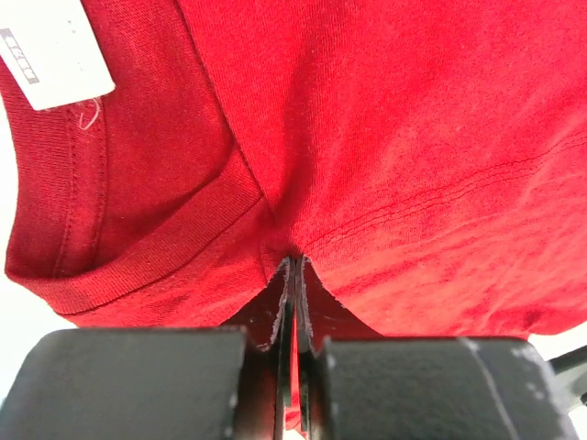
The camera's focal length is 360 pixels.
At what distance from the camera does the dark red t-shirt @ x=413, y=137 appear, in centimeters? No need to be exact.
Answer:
Somewhere near 14 cm.
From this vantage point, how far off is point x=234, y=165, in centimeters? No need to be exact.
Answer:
I'd estimate 12 cm.
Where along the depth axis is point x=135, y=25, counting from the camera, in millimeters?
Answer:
Its depth is about 93 mm.
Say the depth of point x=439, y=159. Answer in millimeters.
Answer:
I'd say 150 mm.
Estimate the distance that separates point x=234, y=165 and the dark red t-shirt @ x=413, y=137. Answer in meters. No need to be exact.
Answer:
I'd say 0.07 m.
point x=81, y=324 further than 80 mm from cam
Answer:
yes
